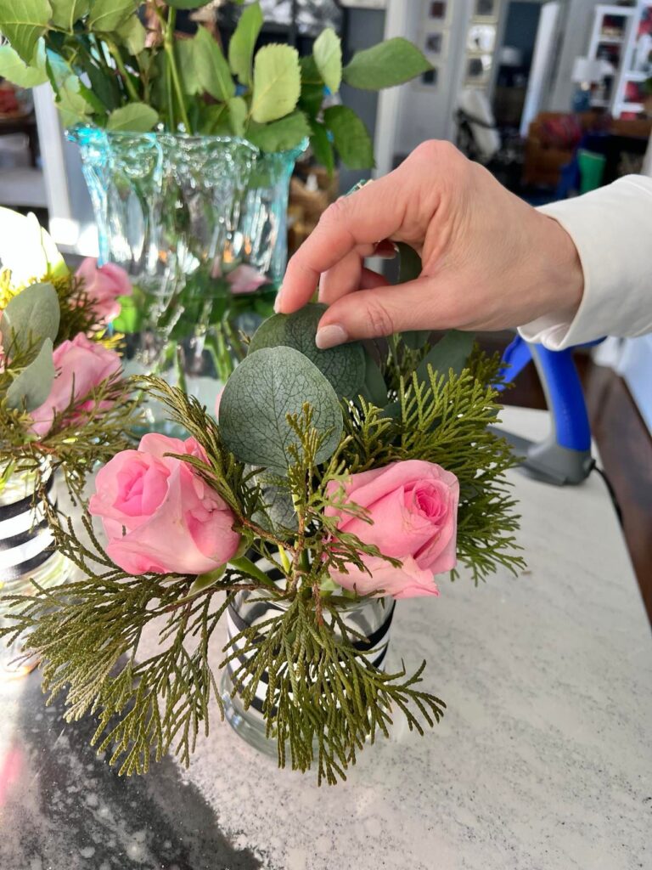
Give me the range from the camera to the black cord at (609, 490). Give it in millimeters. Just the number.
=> 712
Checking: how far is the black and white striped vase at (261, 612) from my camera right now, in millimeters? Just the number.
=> 429
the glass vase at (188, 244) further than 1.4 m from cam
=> No.
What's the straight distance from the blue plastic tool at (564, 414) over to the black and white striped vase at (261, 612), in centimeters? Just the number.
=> 40.2
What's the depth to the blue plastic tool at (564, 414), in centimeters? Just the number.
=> 74.6
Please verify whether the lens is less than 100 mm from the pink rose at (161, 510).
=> No.
